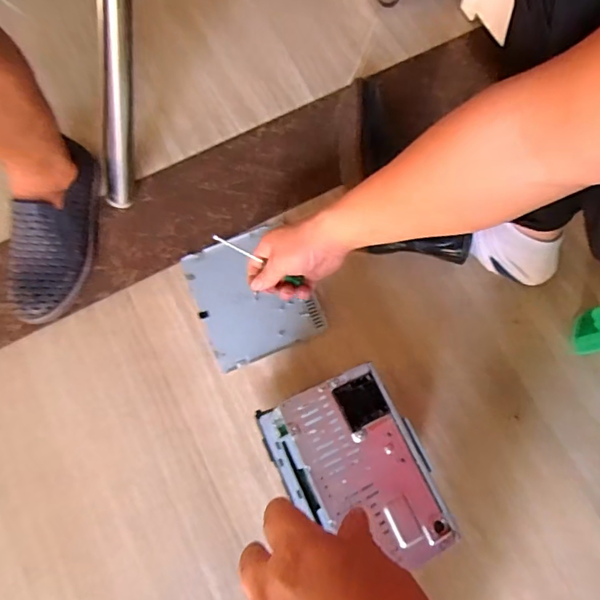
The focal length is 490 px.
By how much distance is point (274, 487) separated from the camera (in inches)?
23.97

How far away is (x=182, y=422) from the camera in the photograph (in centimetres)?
64.2

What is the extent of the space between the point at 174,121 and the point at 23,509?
58.4 centimetres

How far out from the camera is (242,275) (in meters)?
0.692

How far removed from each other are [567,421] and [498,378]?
0.348 ft

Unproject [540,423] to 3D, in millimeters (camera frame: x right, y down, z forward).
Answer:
(317, 163, 633)

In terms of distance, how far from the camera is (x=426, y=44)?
0.821 metres

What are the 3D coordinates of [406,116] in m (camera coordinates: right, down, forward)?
(0.164, -0.281, 0.759)

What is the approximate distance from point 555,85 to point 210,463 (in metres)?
0.543

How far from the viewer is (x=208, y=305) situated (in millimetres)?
683

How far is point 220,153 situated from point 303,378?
362 mm

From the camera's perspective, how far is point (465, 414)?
632 mm

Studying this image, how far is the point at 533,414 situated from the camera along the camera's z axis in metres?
0.636

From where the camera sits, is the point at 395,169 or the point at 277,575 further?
the point at 395,169

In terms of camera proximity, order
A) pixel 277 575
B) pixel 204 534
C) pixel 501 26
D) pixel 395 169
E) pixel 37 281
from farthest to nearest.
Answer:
pixel 501 26 → pixel 37 281 → pixel 204 534 → pixel 395 169 → pixel 277 575

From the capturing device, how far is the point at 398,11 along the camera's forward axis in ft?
2.724

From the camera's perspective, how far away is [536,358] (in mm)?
657

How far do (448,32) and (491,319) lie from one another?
0.501 m

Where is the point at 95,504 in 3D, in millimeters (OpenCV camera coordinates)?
(-254, 255, 613)

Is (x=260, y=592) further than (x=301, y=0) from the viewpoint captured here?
No

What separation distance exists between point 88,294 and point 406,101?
21.90 inches

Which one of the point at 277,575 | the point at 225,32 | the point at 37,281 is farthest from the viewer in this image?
the point at 225,32

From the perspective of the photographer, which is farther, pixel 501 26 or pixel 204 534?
pixel 501 26
